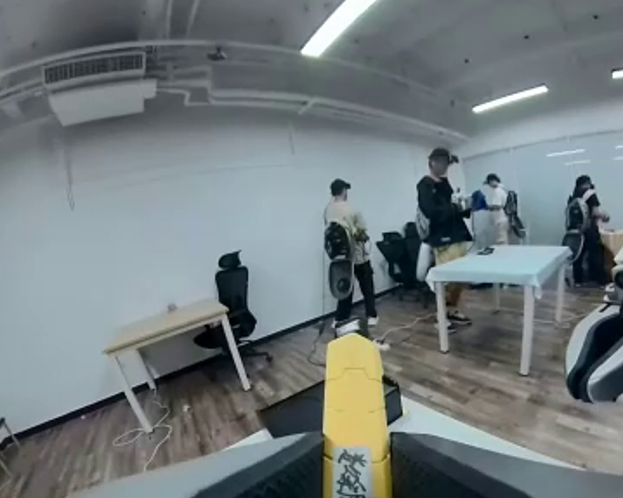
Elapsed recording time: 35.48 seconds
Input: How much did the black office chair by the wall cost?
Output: Can't tell from the photo.
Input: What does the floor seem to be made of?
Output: It looks like wood or wood-effect planks.
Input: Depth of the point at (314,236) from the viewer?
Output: 3.46 m
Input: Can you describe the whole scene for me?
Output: This is a wide, curved view of a white-walled room with a wood-look floor and bright strip lights on the ceiling. Several people wearing caps and backpacks are standing around, with tables and dark office chairs nearby. A yellow part of the gripper sticks up at the bottom of the view.
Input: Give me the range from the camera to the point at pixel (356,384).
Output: 0.11 m
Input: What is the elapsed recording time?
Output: The elapsed recording time is 35.48 seconds.
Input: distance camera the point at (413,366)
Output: 1.78 m
